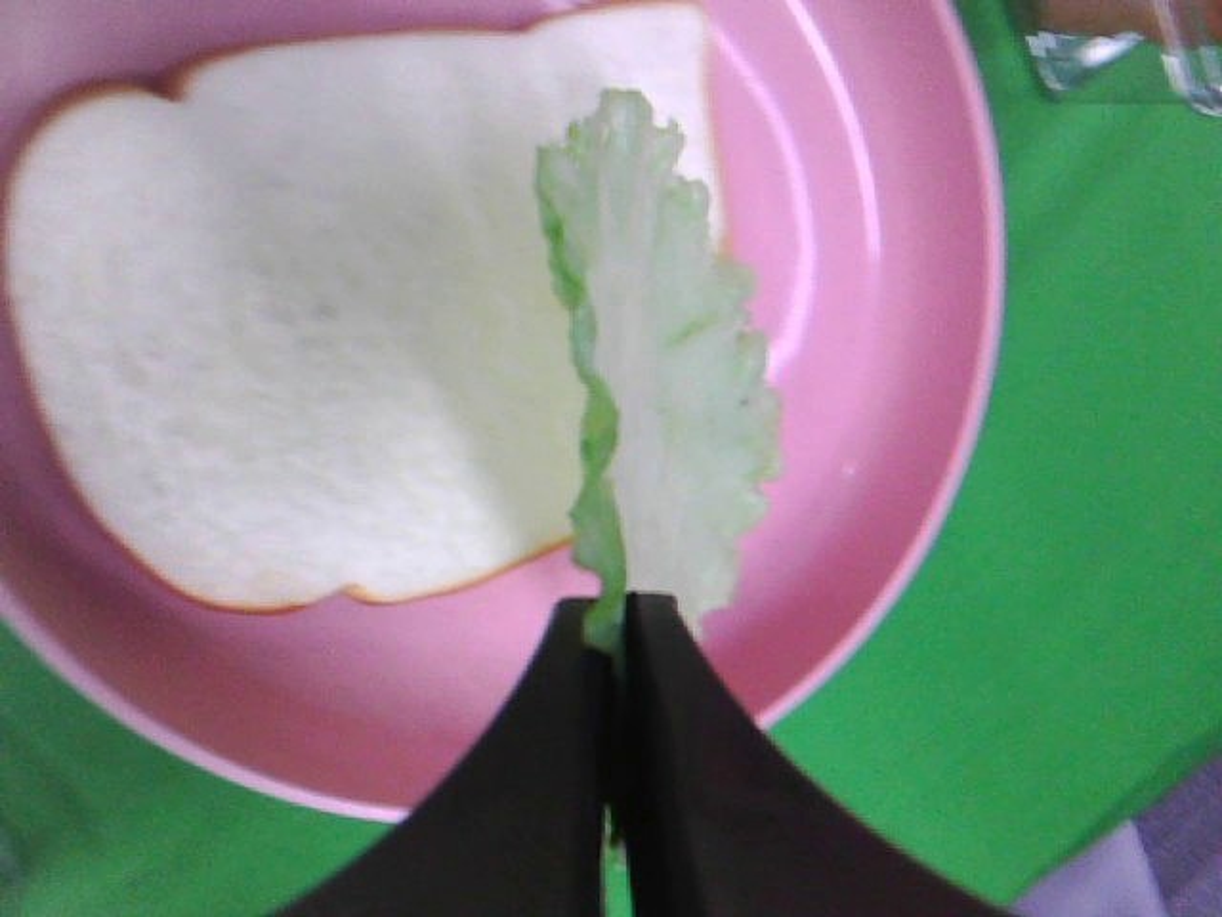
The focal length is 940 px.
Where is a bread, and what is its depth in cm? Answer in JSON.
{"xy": [308, 342], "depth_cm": 16.4}
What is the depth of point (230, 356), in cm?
16.0
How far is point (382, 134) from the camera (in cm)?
16.1
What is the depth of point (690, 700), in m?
0.090
